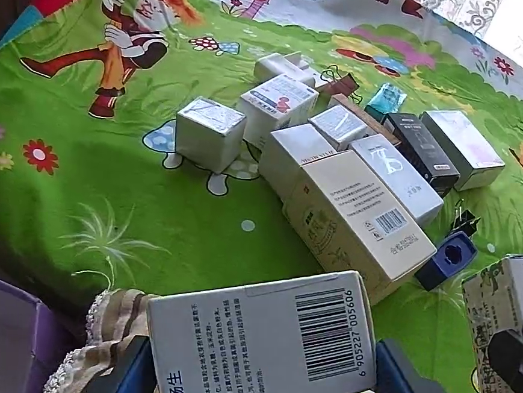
distance camera the green cartoon cloth seen at [57, 170]
Use metres. Answer: 0.258m
Can you estimate how wide the small taped box seen at [207, 126] actually is, in metres? Answer: 0.055m
Using depth, how far is the small taped box seen at [207, 126] from the green cartoon cloth seen at [57, 170], in metres? Answer: 0.126m
